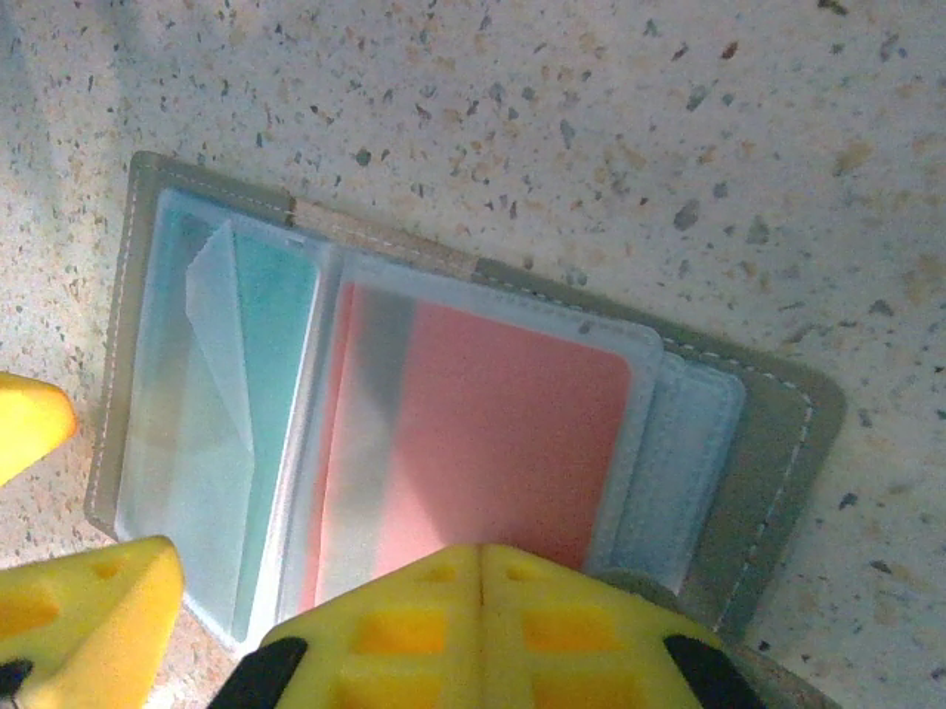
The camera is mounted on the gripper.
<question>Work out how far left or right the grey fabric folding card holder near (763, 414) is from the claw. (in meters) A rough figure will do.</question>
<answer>0.04 meters to the right</answer>
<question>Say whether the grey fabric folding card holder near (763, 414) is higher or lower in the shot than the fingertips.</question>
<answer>higher</answer>
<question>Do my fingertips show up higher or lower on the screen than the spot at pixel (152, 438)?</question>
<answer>lower</answer>
